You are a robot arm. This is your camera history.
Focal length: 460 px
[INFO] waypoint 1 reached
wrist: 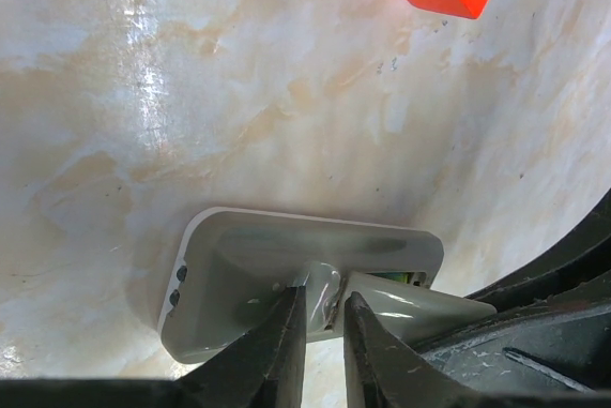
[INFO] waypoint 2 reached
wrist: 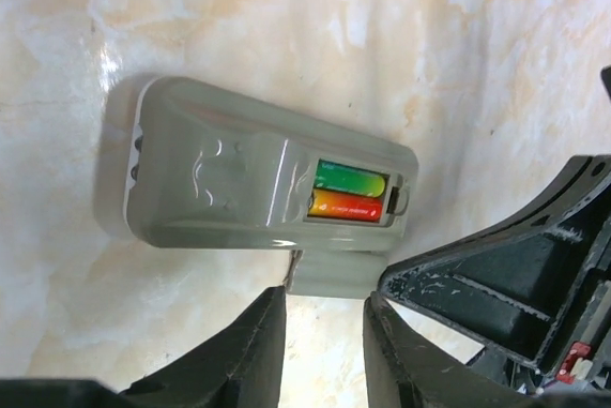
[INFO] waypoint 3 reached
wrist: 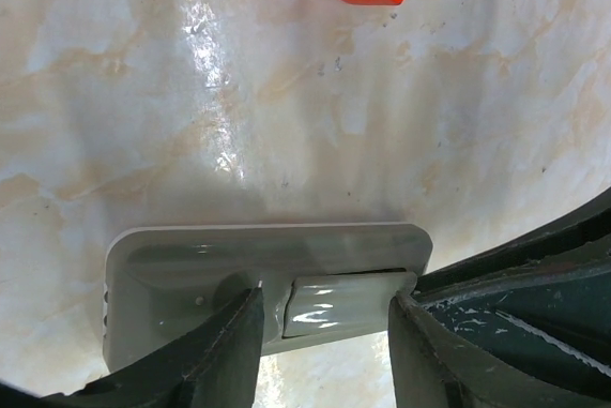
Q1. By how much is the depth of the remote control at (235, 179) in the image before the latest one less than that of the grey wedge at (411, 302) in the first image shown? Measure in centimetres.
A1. 3 cm

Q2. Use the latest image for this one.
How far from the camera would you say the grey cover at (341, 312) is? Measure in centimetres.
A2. 17 cm

